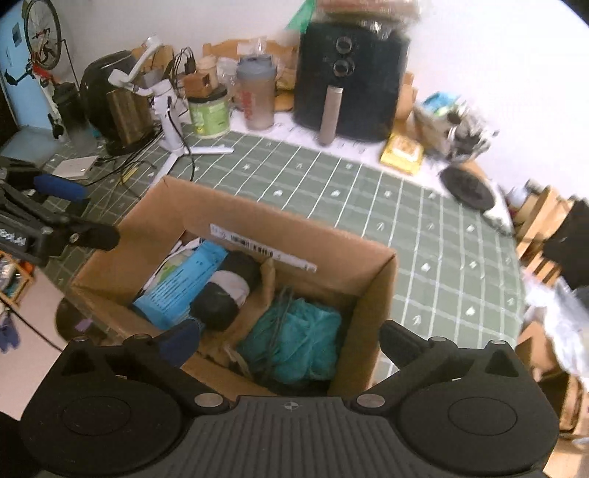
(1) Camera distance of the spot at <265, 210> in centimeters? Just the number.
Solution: 25.6
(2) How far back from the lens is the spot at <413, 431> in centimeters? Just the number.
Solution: 4.3
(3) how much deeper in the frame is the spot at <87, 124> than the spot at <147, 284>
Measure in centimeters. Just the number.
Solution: 24.8
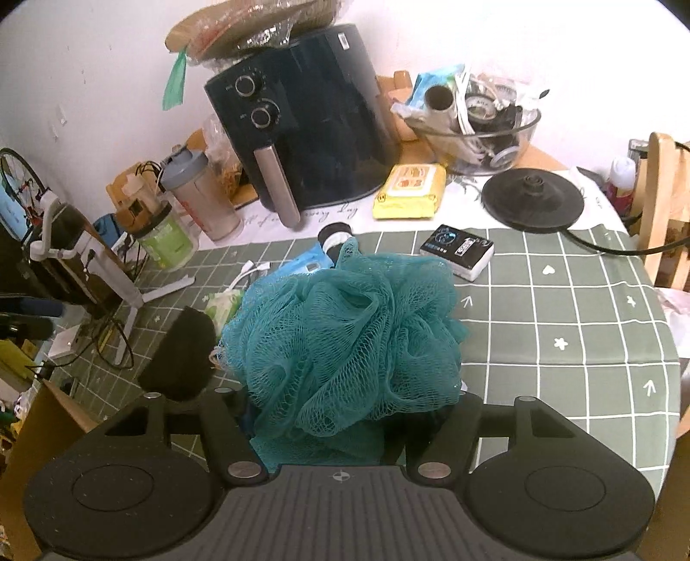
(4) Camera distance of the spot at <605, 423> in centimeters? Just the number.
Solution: 18.7
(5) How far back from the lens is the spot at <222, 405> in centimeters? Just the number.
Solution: 8.9
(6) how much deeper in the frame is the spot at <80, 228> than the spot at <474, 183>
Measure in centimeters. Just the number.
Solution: 6.9
